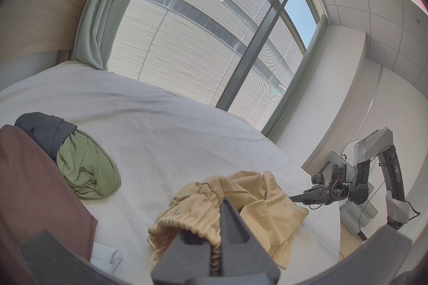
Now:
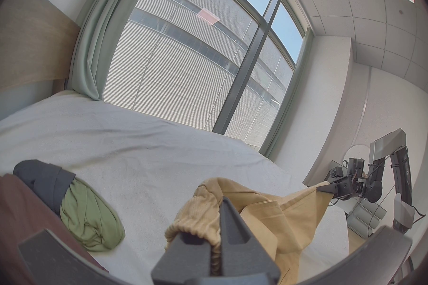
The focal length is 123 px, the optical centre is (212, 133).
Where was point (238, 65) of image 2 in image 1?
[246, 45]
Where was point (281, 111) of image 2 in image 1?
[286, 96]
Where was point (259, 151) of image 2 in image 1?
[261, 132]
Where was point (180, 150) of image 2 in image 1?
[183, 118]
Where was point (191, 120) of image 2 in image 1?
[195, 96]
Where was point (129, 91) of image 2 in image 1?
[134, 63]
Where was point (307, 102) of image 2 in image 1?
[313, 90]
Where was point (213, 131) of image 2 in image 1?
[216, 106]
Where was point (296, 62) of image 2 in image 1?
[307, 47]
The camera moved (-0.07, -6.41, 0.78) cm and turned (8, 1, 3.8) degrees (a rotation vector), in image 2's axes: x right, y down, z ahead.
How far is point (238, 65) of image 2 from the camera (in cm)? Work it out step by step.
In image 1: (246, 45)
Lens distortion: too large to triangulate
Depth ≈ 142.0 cm
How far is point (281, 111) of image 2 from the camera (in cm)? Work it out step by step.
In image 1: (286, 96)
Lens distortion: too large to triangulate
Depth ≈ 184.3 cm
